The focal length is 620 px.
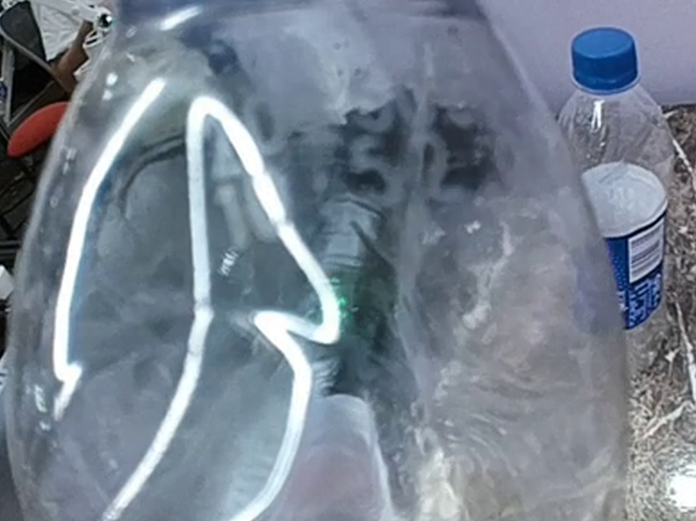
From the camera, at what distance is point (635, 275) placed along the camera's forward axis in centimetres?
30.6

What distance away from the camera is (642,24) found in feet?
1.802

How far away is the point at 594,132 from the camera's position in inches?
10.56

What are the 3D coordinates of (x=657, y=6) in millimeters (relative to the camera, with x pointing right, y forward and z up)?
(313, 530, 251)

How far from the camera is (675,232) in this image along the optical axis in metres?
0.451

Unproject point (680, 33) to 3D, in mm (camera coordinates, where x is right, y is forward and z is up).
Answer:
(344, 541, 229)

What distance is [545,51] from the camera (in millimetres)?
606

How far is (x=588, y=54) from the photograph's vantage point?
24.1 cm

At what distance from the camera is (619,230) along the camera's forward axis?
0.948 feet

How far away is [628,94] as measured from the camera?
248 mm

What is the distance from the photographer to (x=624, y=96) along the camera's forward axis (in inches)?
9.78
